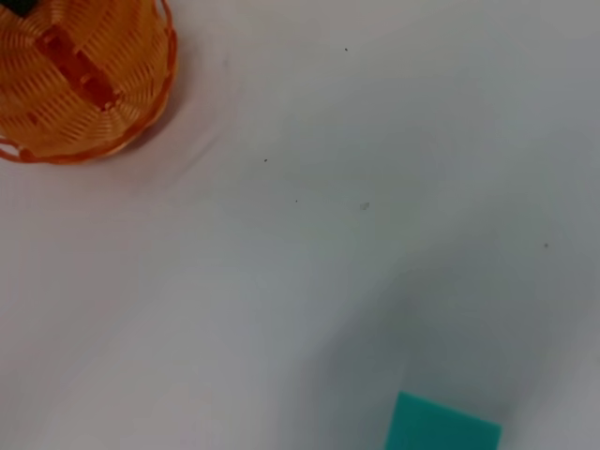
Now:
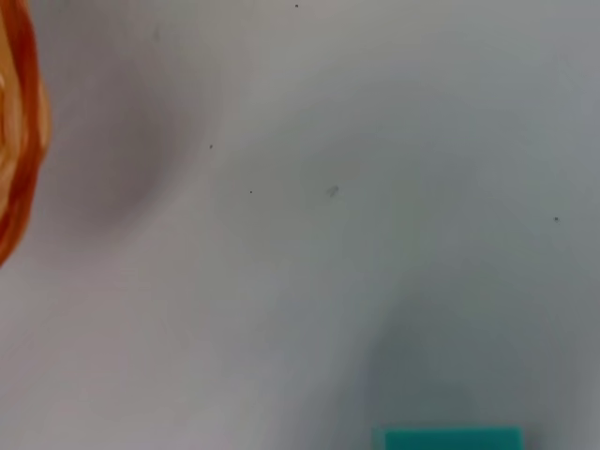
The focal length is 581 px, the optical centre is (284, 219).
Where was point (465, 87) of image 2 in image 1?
[474, 120]
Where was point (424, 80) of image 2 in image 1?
[440, 111]
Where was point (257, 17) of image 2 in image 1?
[307, 48]
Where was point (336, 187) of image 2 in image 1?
[360, 193]
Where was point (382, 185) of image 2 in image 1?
[399, 194]
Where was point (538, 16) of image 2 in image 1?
[539, 67]
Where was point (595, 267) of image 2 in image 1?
[568, 276]
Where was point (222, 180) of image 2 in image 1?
[267, 179]
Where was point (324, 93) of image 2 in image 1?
[358, 115]
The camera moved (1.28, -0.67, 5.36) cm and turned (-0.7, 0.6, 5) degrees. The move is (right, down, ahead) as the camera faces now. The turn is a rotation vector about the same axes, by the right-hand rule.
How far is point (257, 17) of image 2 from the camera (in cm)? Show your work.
Match in image 1: (307, 48)
Lens distortion: small
With the camera's turn undone = (307, 48) rotated by (0.7, -0.6, -5) degrees = (286, 39)
Parallax in x = 286 − 257 = 29 px
Pixels from centre = 286 − 284 = 2 px
Depth = (focal length × move right − pixels from centre × move ahead) / parallax = (581 × 1.28 − 2 × 5.36) / 29 = (743.68 − 10.72) / 29 = 732.96 / 29 = 25.3 cm
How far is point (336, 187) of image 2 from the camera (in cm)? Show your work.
Match in image 1: (360, 193)
Lens distortion: small
With the camera's turn undone = (360, 193) rotated by (0.7, -0.6, -5) degrees = (351, 180)
Parallax in x = 351 − 336 = 15 px
Pixels from centre = 351 − 284 = 67 px
Depth = (focal length × move right − pixels from centre × move ahead) / parallax = (581 × 1.28 − 67 × 5.36) / 15 = (743.68 − 359.12) / 15 = 384.56 / 15 = 25.6 cm
